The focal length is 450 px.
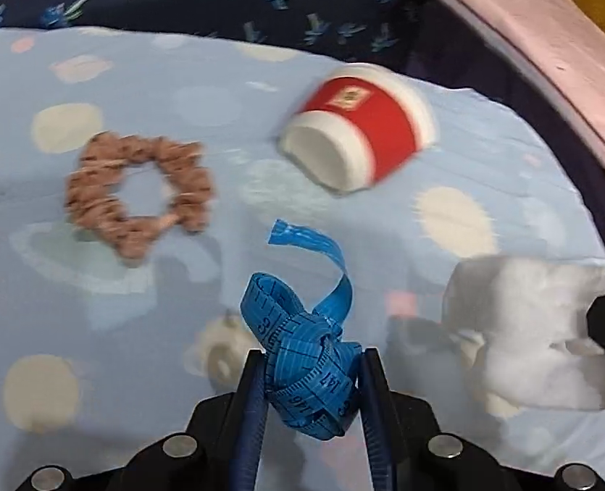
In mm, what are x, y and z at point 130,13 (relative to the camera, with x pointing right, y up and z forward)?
(-174, 234, 383)

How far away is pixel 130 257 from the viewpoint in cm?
18.6

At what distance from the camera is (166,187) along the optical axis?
22.3 cm

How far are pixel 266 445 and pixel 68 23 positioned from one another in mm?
396

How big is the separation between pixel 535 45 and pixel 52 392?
1.955 ft

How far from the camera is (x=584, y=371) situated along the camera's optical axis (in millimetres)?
124

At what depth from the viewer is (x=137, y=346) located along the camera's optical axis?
0.579 feet

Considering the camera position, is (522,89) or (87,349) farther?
(522,89)

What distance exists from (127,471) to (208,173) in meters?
0.189

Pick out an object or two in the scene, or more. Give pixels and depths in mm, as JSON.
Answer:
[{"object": "scrunchie", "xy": [140, 196], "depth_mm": 214}, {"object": "toppled red cup", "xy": [361, 131], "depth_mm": 247}]

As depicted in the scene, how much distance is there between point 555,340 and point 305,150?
0.567 feet

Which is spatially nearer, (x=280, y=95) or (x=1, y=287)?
(x=1, y=287)

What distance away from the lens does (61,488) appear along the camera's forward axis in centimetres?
6.3

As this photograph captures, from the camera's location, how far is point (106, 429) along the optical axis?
153mm

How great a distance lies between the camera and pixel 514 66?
1.593ft

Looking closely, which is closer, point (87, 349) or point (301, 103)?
point (87, 349)

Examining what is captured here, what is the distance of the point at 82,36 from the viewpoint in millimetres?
283

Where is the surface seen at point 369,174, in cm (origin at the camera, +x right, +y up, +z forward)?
(3.9, 4.1, 25.7)
